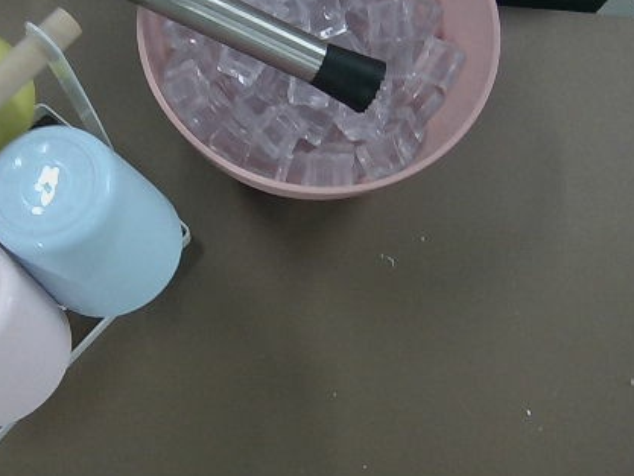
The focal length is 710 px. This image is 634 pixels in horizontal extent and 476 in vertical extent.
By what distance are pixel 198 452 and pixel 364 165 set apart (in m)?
0.19

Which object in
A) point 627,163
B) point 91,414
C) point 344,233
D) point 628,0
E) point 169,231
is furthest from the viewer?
point 628,0

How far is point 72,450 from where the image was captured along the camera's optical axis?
0.40 m

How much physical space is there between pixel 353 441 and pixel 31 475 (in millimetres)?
187

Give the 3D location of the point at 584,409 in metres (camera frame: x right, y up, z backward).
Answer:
(0.164, -0.105, -0.444)

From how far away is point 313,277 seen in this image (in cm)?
44.4

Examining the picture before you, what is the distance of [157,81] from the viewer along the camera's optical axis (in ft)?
1.24

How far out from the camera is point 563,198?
0.48 metres

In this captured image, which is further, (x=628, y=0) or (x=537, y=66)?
(x=628, y=0)

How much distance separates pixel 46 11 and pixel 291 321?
0.872ft

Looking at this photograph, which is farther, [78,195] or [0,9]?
[0,9]

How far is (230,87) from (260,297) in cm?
12.9

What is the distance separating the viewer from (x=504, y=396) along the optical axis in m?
0.44

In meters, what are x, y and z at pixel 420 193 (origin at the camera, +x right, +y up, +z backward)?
(0.067, 0.029, -0.466)

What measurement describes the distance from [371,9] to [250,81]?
0.285 feet

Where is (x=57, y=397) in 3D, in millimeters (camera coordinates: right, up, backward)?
(-153, -94, -409)

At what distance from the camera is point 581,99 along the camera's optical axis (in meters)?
0.50

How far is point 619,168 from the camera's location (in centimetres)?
48.7

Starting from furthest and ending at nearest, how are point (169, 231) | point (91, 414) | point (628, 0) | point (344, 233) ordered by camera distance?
point (628, 0), point (344, 233), point (91, 414), point (169, 231)

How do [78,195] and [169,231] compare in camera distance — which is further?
[169,231]

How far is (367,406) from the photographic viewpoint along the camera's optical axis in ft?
1.41

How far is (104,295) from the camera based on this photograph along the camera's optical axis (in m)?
0.32

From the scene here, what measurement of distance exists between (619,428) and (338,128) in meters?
0.25
